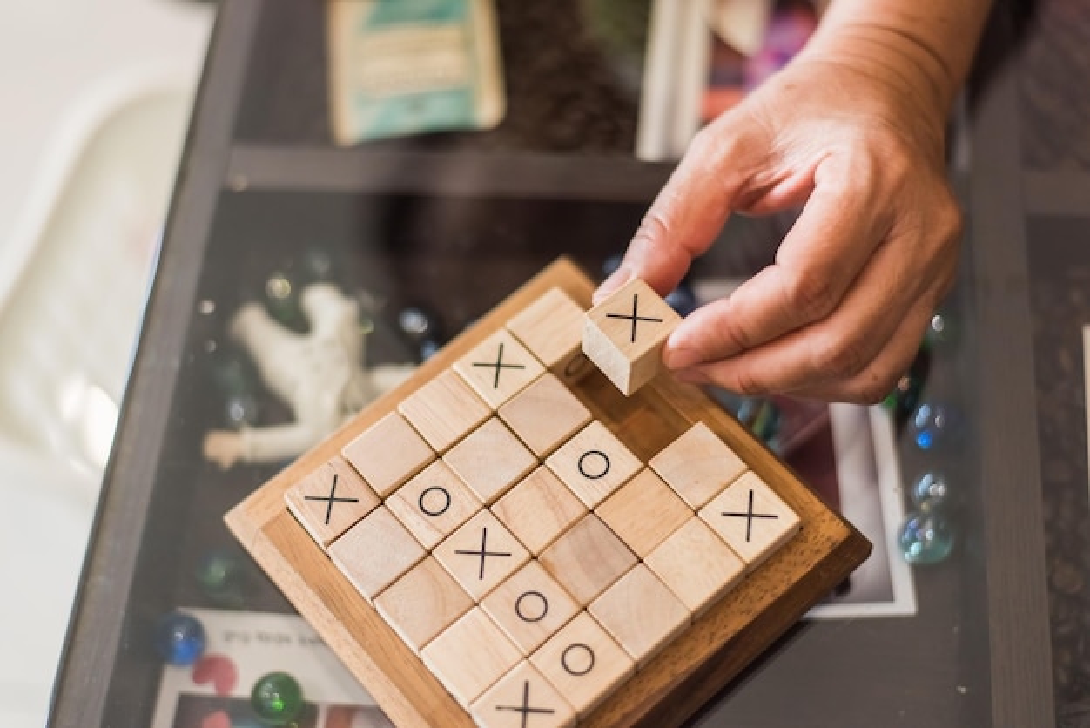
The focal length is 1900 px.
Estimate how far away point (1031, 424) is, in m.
0.581
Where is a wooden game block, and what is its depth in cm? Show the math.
Pixel: (629, 335)
Edge pixels: (617, 387), (641, 281)
Size in pixels = sqrt((641 - 617)^2 + (387 - 281)^2) = 109 px
Real size ≈ 3.0 cm
Distance = focal length * real size / size in pixels = 1900 * 3.0 / 109 = 52.3 cm
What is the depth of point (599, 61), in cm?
72.1
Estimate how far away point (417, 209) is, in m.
0.651
